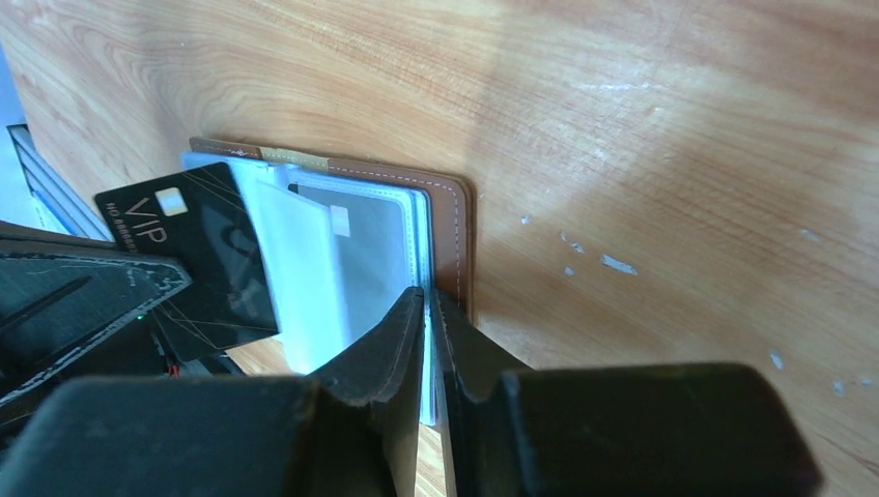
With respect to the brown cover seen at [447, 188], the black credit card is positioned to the left in the frame.
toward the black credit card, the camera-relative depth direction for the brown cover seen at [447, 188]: farther
